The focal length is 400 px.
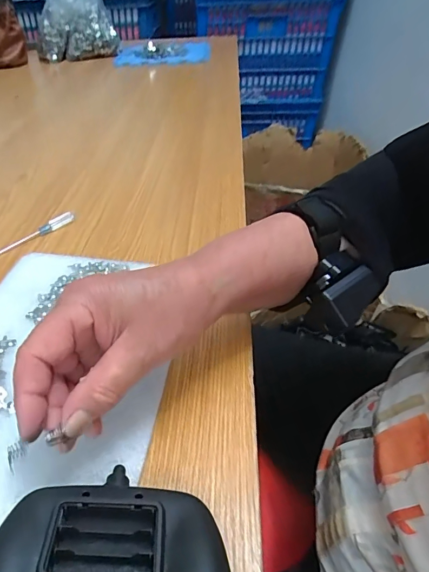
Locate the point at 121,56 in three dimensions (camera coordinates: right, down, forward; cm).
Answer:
(-32.0, -74.3, 139.8)

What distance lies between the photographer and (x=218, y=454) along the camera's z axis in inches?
10.24

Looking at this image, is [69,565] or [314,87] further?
[314,87]

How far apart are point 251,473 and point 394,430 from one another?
0.11m

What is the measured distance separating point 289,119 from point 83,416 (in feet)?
7.76

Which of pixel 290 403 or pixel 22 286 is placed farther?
pixel 290 403

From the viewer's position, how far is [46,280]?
1.290 ft

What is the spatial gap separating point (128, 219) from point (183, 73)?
85.9 centimetres

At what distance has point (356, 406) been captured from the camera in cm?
43.2

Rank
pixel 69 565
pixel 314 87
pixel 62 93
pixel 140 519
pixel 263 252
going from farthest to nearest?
pixel 314 87 → pixel 62 93 → pixel 263 252 → pixel 140 519 → pixel 69 565

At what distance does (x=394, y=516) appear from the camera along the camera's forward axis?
256 mm

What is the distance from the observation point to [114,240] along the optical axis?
491 mm

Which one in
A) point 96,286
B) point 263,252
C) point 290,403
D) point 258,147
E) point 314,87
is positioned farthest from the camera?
point 314,87

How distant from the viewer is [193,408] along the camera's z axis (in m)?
0.29

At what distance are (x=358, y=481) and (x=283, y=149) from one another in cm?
186.0

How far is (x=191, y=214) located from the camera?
561mm

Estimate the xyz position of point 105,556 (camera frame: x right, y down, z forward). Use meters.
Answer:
(-0.052, 0.131, 0.172)

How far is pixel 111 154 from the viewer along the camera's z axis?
775 mm

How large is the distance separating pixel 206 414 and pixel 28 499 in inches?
5.28

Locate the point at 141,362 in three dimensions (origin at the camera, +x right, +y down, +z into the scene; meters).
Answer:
(-0.041, 0.043, 0.213)

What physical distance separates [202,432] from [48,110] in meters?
0.99

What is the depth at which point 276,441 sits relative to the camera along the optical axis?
0.54 m

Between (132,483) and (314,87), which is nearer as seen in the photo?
(132,483)
